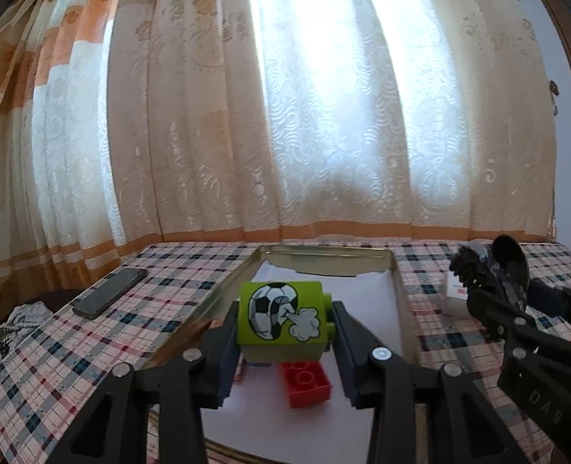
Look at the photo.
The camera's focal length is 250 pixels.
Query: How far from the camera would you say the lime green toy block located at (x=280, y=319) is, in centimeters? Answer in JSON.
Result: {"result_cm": 9.9}
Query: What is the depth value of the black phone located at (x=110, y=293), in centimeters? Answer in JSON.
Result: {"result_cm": 32.8}
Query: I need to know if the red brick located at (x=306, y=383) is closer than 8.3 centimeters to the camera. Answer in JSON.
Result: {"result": false}
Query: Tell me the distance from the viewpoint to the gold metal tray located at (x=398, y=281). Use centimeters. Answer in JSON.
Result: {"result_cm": 28.3}
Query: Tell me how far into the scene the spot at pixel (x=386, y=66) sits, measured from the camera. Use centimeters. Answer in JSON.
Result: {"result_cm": 34.6}
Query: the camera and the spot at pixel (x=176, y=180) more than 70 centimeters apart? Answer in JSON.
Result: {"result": false}
